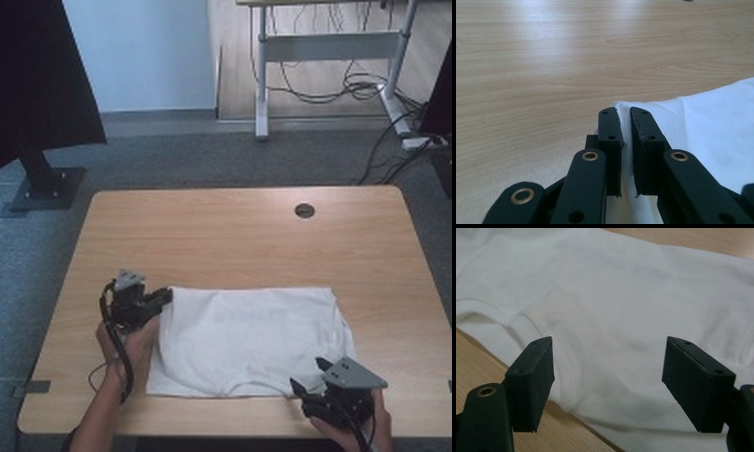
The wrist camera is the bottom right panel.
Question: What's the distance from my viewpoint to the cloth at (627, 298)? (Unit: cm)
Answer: approximately 19.5 centimeters

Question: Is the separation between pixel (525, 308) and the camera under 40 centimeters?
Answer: yes

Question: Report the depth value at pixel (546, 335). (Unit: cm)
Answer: approximately 16.1 centimeters

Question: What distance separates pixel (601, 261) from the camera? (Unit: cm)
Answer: approximately 23.7 centimeters

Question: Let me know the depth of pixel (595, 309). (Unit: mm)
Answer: approximately 184 millimeters

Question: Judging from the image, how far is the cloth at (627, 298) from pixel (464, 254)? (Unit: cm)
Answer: approximately 21.1 centimeters

